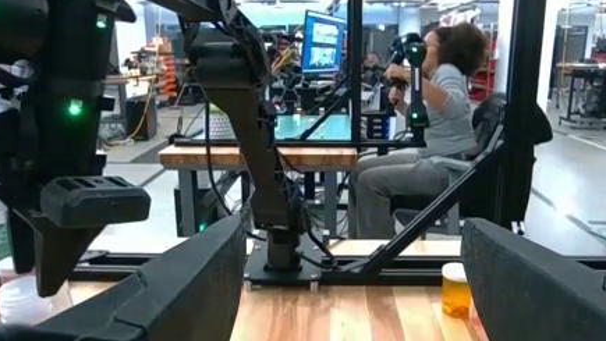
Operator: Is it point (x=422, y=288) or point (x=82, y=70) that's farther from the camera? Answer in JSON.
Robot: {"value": "point (x=422, y=288)"}
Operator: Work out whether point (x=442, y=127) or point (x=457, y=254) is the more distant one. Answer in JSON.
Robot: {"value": "point (x=442, y=127)"}
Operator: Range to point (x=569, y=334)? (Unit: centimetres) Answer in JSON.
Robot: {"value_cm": 6.8}
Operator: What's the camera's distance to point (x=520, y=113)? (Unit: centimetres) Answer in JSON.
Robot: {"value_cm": 65.1}
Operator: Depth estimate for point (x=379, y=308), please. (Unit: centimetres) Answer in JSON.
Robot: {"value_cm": 66.9}
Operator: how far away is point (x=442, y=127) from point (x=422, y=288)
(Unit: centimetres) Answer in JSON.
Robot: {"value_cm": 123.0}
